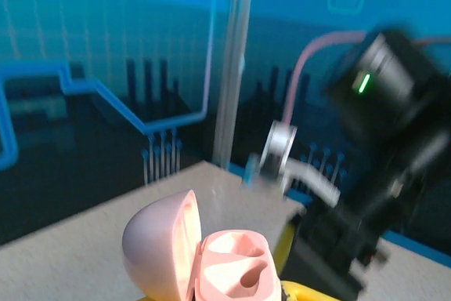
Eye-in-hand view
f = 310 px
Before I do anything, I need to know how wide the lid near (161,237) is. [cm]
1.9cm.

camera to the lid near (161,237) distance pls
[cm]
7.1cm.

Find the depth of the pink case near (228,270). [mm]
79mm.

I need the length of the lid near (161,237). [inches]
1.1in.

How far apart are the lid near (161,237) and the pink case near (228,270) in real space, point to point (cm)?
2.0cm.

